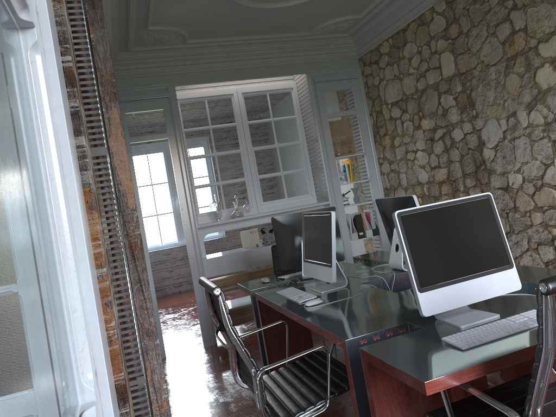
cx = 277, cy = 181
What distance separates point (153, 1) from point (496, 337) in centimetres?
327

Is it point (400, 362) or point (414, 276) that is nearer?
point (400, 362)

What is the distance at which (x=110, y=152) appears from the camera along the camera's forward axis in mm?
1941

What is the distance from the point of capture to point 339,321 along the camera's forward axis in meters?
2.24

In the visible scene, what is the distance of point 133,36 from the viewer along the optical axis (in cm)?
430

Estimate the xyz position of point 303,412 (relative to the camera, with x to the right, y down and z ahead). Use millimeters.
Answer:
(108, 983, 2049)

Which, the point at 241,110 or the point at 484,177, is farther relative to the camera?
the point at 241,110

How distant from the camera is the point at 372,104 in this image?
5.51m

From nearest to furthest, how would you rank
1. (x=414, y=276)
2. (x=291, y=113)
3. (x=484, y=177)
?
(x=414, y=276)
(x=484, y=177)
(x=291, y=113)

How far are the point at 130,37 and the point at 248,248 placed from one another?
242 cm

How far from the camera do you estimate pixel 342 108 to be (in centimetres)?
620

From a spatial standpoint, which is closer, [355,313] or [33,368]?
[33,368]

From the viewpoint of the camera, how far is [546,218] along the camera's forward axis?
3.48 meters

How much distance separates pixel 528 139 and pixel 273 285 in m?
2.14

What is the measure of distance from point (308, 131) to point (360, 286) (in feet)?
9.71

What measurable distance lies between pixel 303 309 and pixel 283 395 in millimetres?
472

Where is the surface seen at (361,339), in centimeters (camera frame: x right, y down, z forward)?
(34, 65, 197)

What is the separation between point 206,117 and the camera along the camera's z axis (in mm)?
5376

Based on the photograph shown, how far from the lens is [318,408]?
82.3 inches

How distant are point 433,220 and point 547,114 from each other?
1.97 meters

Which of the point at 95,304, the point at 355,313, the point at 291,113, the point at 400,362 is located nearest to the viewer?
the point at 95,304

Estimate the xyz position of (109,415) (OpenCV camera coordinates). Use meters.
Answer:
(-0.19, 0.27, 0.55)

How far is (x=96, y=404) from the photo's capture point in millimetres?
498
